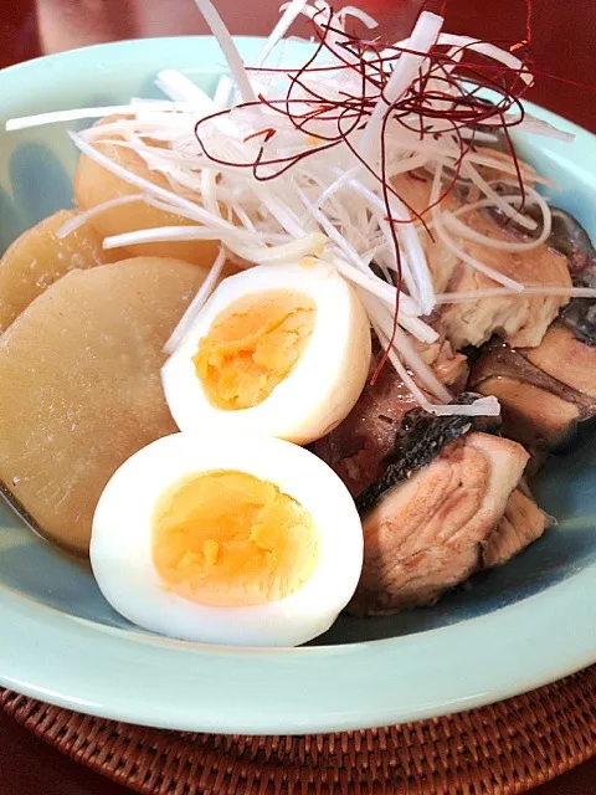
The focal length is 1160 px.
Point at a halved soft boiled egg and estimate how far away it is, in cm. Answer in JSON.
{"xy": [227, 540], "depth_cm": 22.2}
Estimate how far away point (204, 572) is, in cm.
21.8
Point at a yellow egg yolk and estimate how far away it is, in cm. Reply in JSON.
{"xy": [232, 540], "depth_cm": 22.2}
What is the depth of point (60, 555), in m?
0.242
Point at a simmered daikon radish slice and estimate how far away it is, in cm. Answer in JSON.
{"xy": [133, 211], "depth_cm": 28.1}
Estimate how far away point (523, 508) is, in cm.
25.1
